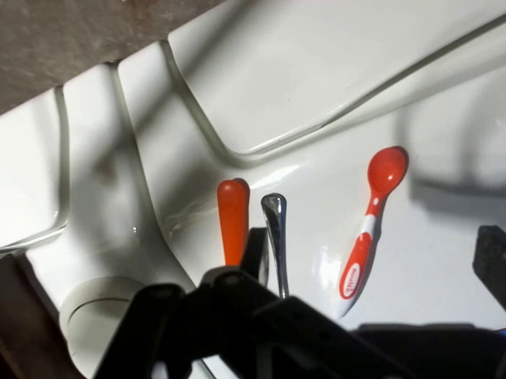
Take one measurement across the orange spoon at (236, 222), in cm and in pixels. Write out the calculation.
Actual size ≈ 2.3 cm
Opposite edges: (220, 222), (248, 222)
Size in pixels = 248 - 220 = 28 px
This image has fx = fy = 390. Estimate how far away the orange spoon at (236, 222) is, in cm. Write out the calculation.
Distance = focal length * actual size / size in pixels = 390 * 2.3 / 28 = 32.0 cm
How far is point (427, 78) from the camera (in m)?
0.27
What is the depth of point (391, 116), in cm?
27.8
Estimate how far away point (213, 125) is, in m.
0.33
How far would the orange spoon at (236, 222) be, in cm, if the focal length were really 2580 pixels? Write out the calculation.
Distance = focal length * actual size / size in pixels = 2580 * 2.3 / 28 = 211.9 cm
